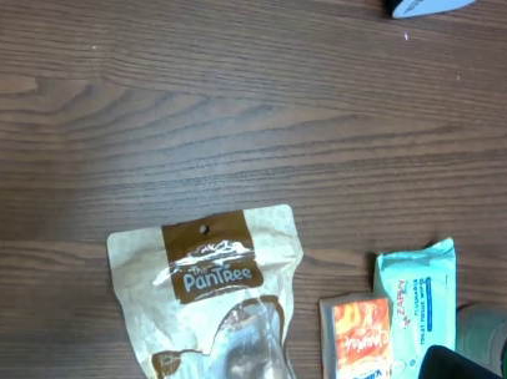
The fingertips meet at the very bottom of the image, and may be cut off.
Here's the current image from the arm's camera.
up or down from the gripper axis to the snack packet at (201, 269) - down
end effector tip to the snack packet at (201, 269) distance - 21 cm
